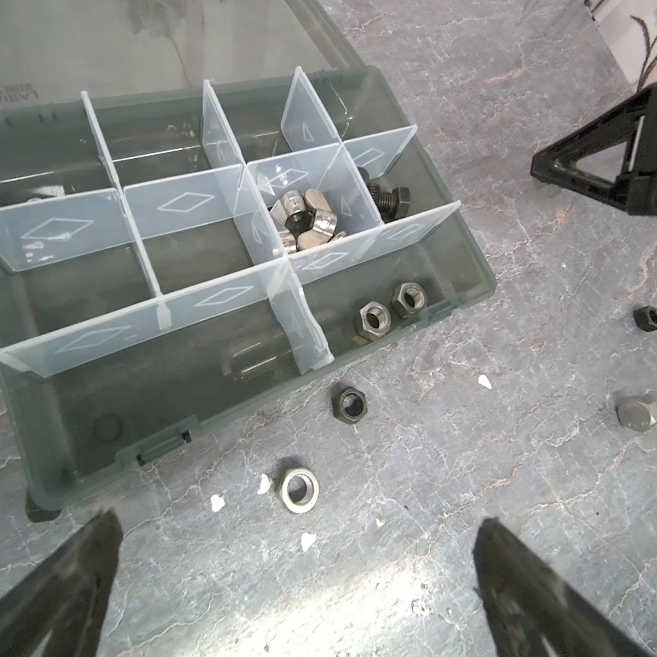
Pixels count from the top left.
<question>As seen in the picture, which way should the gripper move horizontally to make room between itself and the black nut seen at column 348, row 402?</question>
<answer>left</answer>
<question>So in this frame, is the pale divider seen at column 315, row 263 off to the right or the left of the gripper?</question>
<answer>right</answer>
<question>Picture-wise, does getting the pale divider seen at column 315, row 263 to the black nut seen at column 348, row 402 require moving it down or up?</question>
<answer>down</answer>
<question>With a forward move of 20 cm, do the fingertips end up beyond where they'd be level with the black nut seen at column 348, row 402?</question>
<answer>yes</answer>
